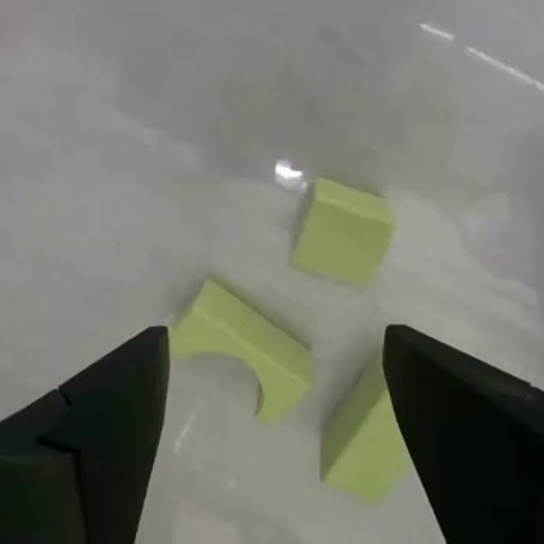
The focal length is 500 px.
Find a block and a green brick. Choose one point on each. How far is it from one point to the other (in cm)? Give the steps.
Block: at (222, 330), depth ≈ 20.1 cm
Green brick: at (363, 448), depth ≈ 21.4 cm
Difference across the image ≈ 8.1 cm
Depth difference = 21.4 - 20.1 = 1.3 cm
Distance = √(difference across the image² + depth difference²) = √(8.1² + 1.3²) = 8.2 cm
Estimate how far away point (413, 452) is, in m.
0.095
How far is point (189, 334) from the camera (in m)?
0.204
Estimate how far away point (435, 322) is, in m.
0.218
